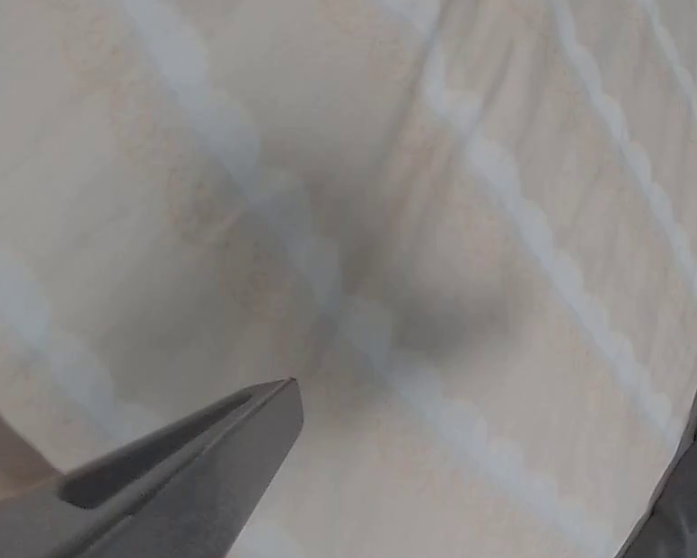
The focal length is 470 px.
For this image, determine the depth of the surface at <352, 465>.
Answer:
16.4 centimeters.
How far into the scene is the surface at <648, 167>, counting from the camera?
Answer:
19.9 centimeters.
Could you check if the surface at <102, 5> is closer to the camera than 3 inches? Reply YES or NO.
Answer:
NO.
